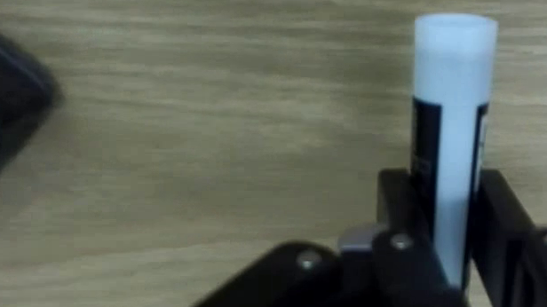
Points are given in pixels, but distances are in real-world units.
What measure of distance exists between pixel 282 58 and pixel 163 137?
47 millimetres

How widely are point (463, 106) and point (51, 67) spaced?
12.3 centimetres

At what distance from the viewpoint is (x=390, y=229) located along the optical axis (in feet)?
0.429

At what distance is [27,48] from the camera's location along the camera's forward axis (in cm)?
19.9

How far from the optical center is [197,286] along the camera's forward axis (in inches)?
9.10

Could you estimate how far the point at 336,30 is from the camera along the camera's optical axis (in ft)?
0.607

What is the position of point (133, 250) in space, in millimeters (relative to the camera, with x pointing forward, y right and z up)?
(227, -47, -33)

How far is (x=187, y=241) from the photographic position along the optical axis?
22.3cm

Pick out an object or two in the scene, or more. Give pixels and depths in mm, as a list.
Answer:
- black marker [455, 57]: 143 mm

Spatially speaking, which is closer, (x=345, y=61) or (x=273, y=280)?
(x=273, y=280)

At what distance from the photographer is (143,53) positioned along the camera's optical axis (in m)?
0.195

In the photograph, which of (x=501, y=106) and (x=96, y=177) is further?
(x=96, y=177)

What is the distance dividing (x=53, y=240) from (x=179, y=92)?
7.3cm

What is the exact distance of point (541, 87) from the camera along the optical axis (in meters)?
0.185

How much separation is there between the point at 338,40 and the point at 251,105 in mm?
33

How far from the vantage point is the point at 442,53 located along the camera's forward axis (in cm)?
14.4

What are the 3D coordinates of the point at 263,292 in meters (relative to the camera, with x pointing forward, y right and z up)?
(0.110, -0.002, -0.023)
